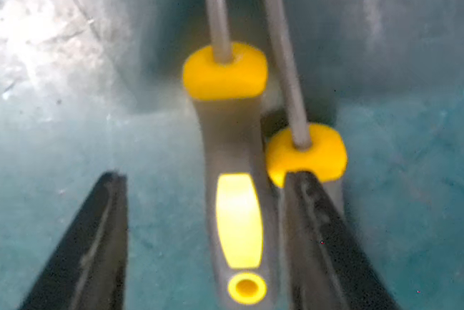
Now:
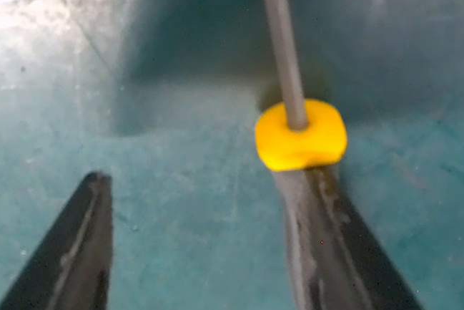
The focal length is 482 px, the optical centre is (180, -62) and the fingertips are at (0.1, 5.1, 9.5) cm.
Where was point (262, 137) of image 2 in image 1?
[271, 157]
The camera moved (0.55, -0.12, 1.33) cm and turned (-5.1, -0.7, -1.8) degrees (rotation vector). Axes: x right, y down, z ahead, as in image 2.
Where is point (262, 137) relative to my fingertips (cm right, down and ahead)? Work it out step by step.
Match in image 1: (271, 157)
Lens distortion: small, but non-square pixels can throw off triangulation
Depth by eye ≈ 9.8 cm
Right of the camera ≈ 1.7 cm
Down from the camera ≈ 3.8 cm
Offset = (right, down, depth) − fingertips = (1.7, 3.8, 9.8) − (0.1, 5.1, 9.5) = (1.6, -1.3, 0.3) cm
Would the fingertips close on that exact spot? maybe
